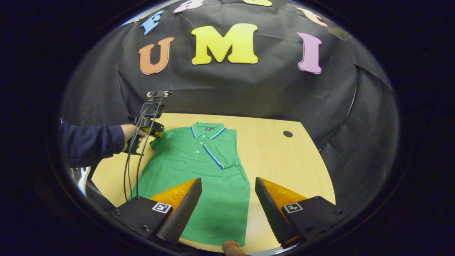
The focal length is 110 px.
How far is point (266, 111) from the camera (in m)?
0.646
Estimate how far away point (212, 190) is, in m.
0.310
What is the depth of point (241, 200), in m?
0.280
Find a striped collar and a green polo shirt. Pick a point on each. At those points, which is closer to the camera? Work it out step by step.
Striped collar: pixel (210, 130), depth ~ 57.3 cm
Green polo shirt: pixel (196, 154), depth ~ 43.7 cm
Comparison: 43.7 < 57.3
Answer: green polo shirt
